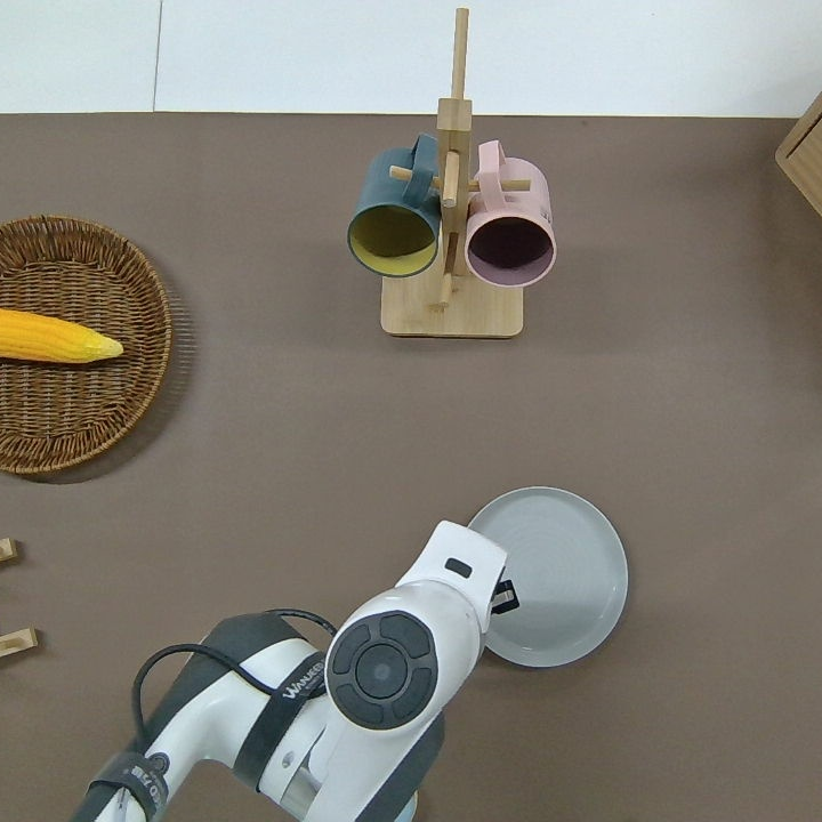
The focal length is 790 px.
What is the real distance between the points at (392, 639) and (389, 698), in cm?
3.4
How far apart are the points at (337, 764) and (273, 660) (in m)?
0.09
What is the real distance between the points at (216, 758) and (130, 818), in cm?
8.7
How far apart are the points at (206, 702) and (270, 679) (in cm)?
4.2
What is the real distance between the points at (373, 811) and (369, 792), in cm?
1.3
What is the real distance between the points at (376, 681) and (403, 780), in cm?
8.5
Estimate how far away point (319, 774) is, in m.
0.51
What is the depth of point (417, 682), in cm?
48.2
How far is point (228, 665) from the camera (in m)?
0.53
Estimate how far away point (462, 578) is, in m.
0.63
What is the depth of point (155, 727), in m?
0.49
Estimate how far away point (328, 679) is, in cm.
48.7
